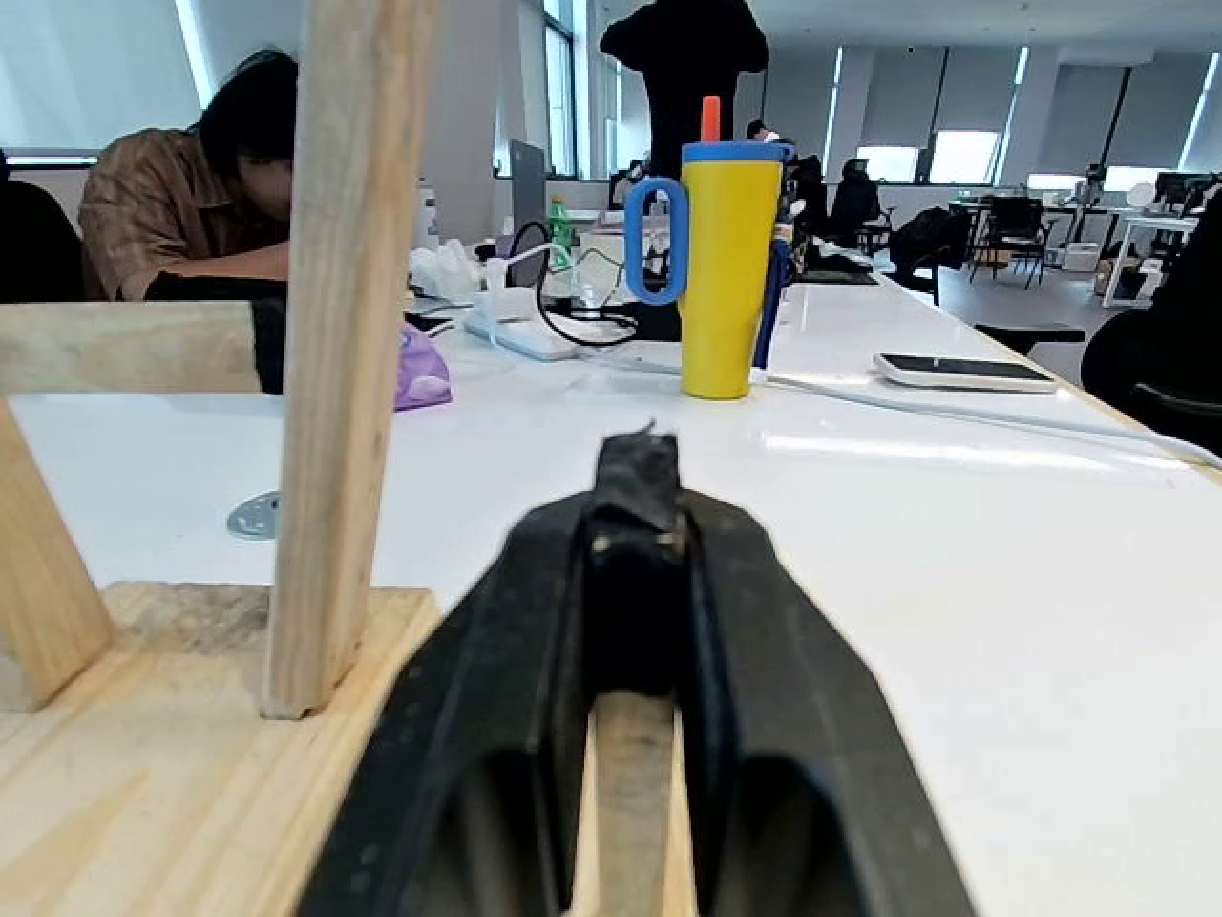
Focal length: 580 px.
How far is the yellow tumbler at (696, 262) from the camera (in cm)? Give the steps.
Real span: about 12.1 cm
Edges: (626, 249), (767, 275)
Span in the image = sqrt((767 - 626)^2 + (275 - 249)^2) = 143 px
Distance = focal length * real span / span in the image = 580 * 12.1 / 143 = 49.1 cm
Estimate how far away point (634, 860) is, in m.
0.097
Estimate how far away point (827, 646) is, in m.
0.064
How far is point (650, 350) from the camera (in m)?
0.574
